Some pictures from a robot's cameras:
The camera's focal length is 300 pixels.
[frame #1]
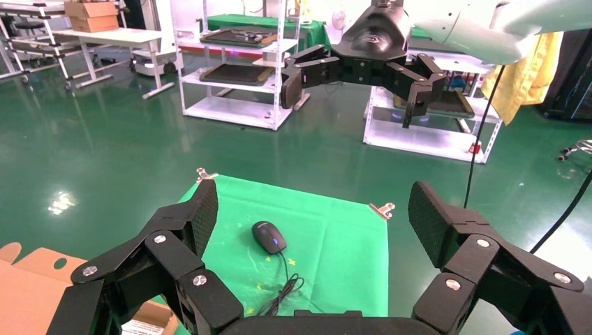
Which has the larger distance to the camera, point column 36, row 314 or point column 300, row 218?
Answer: Point column 300, row 218.
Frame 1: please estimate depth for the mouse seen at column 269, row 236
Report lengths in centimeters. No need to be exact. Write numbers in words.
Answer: Seventy centimetres.
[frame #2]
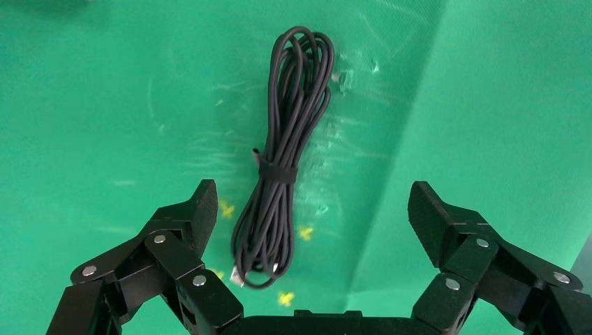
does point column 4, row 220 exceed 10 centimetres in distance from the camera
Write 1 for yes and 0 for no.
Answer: 1
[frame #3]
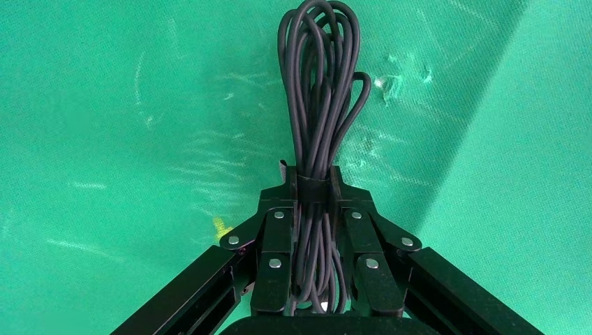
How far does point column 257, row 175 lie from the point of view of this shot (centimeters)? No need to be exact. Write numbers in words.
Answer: Eighteen centimetres.
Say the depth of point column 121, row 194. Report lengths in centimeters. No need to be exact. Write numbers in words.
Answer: Eighteen centimetres.
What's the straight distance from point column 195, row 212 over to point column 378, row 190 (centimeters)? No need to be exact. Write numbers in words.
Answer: Eleven centimetres.
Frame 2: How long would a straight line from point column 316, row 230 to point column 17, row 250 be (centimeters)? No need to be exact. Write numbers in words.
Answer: Twenty-six centimetres.
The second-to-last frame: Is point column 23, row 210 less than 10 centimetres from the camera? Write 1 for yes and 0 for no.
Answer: 0
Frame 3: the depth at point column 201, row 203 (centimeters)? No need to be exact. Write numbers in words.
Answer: Eighteen centimetres.
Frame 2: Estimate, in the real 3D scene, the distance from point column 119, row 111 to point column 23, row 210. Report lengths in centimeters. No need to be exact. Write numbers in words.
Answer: Twelve centimetres.
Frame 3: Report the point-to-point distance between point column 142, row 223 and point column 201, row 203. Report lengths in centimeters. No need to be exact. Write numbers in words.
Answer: Four centimetres.
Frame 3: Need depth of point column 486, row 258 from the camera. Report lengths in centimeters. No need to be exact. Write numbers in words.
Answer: Nineteen centimetres.
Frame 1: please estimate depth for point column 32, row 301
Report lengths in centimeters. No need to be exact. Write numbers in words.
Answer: Fifty-eight centimetres.
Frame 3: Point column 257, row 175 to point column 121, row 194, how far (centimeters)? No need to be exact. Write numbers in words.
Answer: Eight centimetres.
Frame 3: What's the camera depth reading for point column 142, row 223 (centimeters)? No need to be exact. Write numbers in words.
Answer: Eighteen centimetres.
